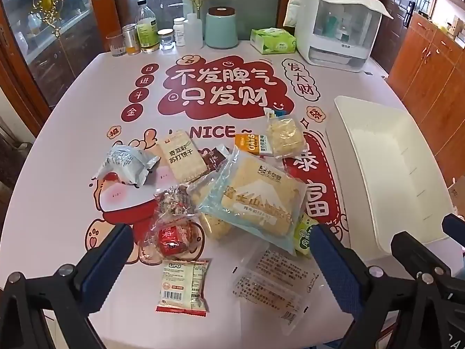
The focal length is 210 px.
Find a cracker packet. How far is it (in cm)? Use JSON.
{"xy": [182, 155], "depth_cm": 36.5}
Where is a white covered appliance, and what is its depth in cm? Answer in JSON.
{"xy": [336, 23], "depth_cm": 45.3}
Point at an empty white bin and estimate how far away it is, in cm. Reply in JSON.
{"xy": [388, 173], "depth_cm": 35.1}
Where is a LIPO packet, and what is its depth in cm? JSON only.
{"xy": [184, 288], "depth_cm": 24.4}
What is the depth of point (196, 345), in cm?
20.9
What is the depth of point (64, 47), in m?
1.15
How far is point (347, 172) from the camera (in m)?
0.31
